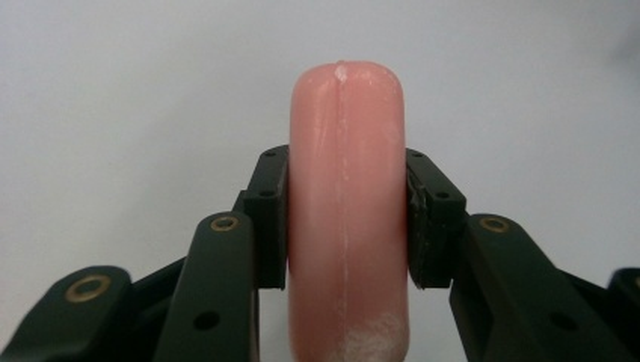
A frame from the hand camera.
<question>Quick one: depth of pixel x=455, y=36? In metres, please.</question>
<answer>0.208 m.</answer>
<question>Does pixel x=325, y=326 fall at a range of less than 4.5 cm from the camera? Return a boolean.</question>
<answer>False</answer>
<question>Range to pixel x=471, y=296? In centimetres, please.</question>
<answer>7.2 cm.</answer>
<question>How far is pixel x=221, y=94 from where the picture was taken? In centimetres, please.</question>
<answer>19.0 cm.</answer>
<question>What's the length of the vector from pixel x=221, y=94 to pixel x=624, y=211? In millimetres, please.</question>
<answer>243 mm.</answer>
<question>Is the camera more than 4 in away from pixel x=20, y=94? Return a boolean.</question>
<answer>True</answer>
